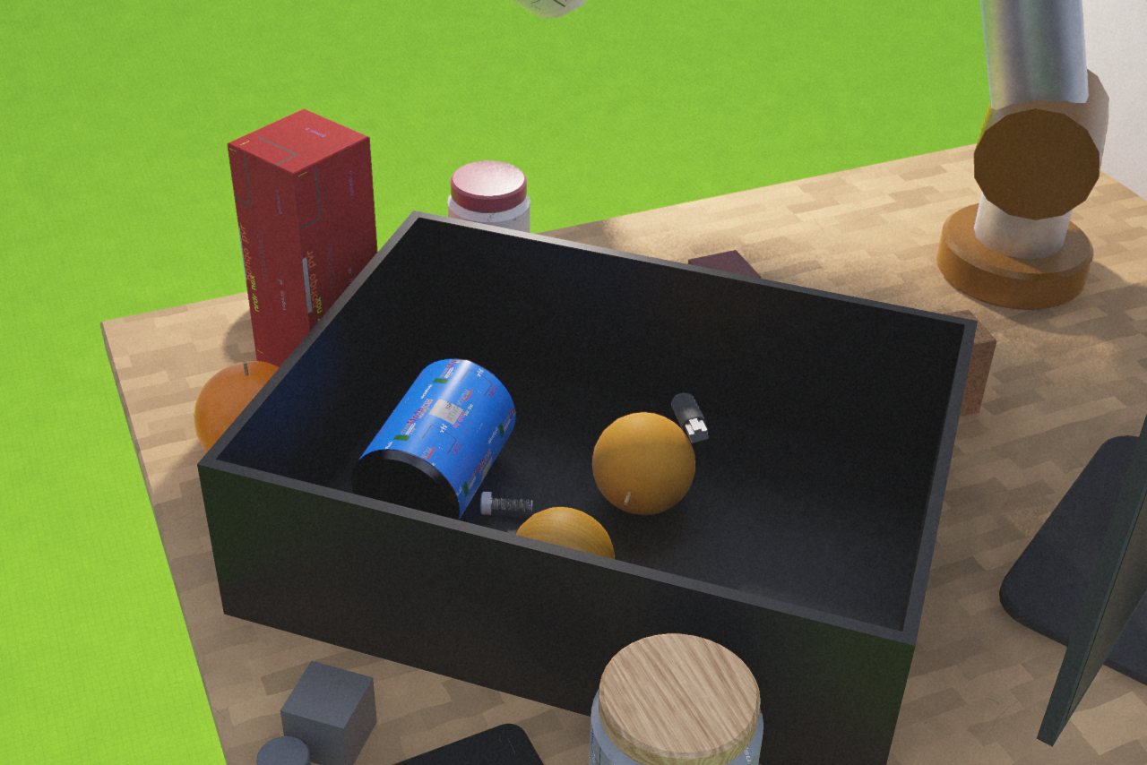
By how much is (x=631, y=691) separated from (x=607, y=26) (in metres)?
3.140

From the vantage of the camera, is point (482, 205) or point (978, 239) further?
point (978, 239)

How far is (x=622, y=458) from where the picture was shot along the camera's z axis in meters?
0.905

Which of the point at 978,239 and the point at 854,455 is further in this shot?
the point at 978,239

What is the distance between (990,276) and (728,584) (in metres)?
0.404

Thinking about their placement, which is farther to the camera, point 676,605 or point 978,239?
point 978,239

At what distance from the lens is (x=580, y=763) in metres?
0.786

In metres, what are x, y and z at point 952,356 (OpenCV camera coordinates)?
(0.251, -0.017, 0.941)

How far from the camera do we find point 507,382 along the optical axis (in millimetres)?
1056

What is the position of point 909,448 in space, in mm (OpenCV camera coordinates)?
(235, 46, 995)

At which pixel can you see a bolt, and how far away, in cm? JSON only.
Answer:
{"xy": [501, 504], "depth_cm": 93.5}

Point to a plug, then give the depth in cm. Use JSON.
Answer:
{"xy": [690, 416], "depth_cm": 92.7}

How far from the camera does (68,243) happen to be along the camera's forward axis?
2.751m

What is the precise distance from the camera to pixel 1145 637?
857mm

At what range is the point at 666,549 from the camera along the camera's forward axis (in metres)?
0.919

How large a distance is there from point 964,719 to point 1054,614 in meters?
0.102

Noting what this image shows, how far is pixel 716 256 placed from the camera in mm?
1130

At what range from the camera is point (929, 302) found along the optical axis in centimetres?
116.1

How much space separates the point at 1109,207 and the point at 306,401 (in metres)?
0.784
